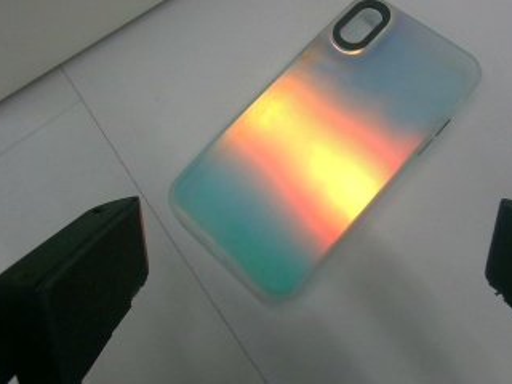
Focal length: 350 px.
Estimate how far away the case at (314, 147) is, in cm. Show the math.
Real size ≈ 15.4 cm
Opposite edges: (218, 255), (423, 26)
Size in pixels = √((423 − 218)² + (255 − 26)²) = 307 px
Depth = focal length × real size ÷ size in pixels = 350 × 15.4 ÷ 307 = 17.6 cm
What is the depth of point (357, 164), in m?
0.16
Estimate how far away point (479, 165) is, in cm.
15.9
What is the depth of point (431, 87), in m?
0.17
